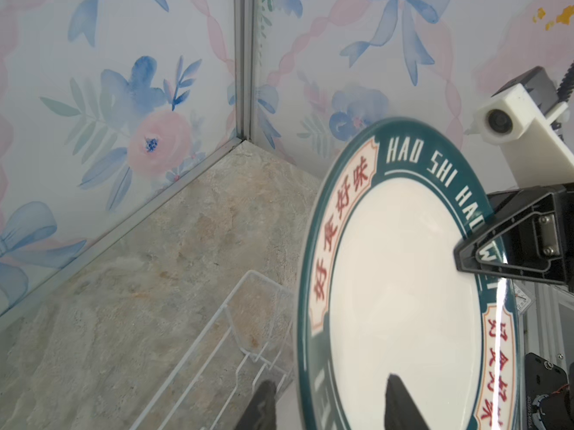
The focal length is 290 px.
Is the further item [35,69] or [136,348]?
[136,348]

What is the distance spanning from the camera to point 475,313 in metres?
0.191

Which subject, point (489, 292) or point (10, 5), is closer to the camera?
point (489, 292)

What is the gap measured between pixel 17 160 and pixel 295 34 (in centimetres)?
47.6

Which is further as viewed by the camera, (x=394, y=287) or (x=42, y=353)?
(x=42, y=353)

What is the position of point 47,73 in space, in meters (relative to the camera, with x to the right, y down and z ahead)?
(-0.277, -0.155, 0.394)

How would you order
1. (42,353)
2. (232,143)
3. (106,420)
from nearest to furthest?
1. (106,420)
2. (42,353)
3. (232,143)

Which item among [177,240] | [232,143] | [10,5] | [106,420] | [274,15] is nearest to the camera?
[10,5]

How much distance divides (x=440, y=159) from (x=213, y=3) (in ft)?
1.780

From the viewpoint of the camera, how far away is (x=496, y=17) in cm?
40.6

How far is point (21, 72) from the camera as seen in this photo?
0.374 metres

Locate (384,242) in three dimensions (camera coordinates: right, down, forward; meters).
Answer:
(0.053, 0.014, 0.150)

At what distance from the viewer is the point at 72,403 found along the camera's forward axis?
381 millimetres

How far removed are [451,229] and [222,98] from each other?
2.004ft

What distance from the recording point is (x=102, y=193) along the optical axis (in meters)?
0.524

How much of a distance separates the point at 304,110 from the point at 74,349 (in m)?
0.568

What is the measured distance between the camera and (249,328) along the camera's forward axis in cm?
45.8

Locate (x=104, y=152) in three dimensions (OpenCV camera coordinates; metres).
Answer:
(-0.275, -0.089, 0.496)

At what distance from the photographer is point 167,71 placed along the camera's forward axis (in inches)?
21.03

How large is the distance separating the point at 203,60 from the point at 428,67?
1.362 feet

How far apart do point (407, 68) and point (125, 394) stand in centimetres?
63.3

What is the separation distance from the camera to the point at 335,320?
113mm

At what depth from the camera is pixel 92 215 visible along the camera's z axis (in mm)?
521
